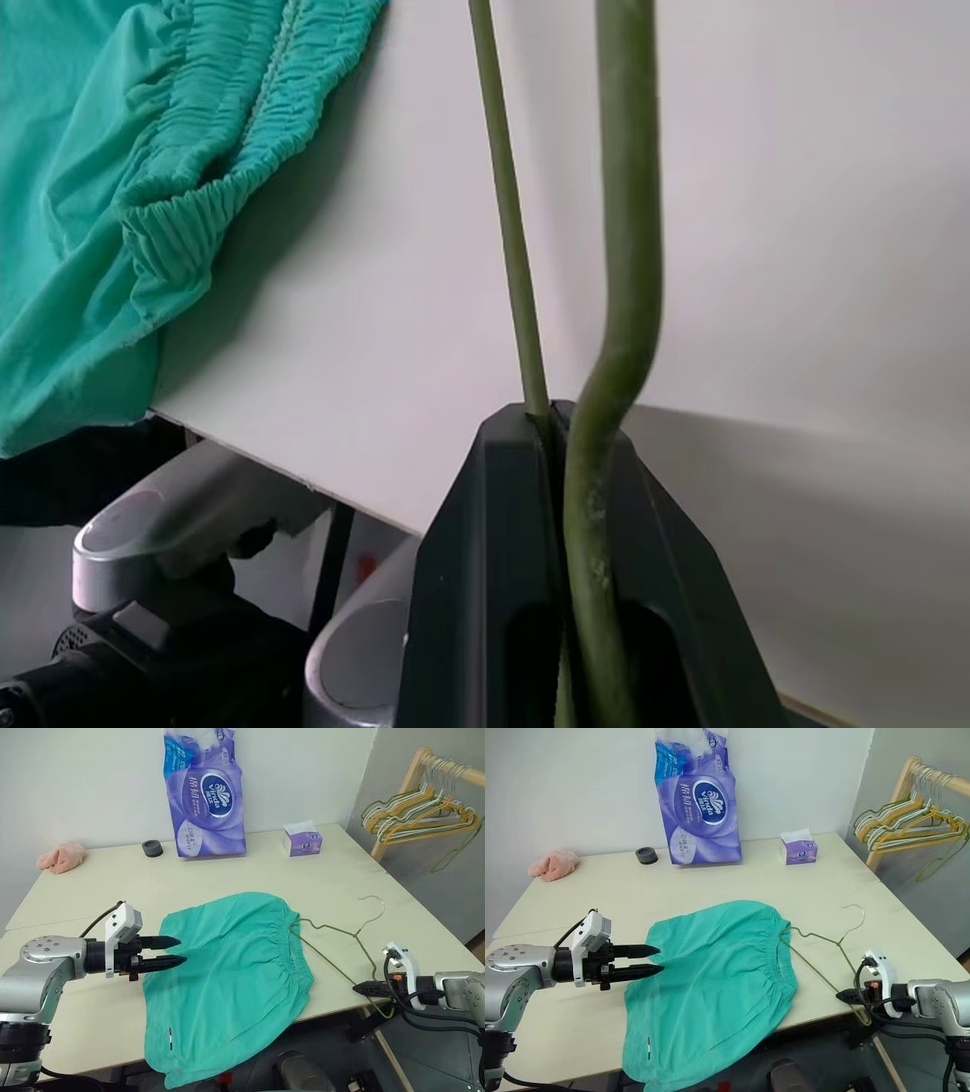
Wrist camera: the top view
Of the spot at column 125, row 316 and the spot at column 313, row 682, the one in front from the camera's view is the spot at column 125, row 316.
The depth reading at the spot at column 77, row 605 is 0.353 m.
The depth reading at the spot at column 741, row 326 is 0.098 m.
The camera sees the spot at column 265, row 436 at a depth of 0.165 m.
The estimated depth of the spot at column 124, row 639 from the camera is 0.301 m.
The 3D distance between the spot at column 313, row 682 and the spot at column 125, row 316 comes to 0.209 m.
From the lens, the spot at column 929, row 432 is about 0.085 m away.
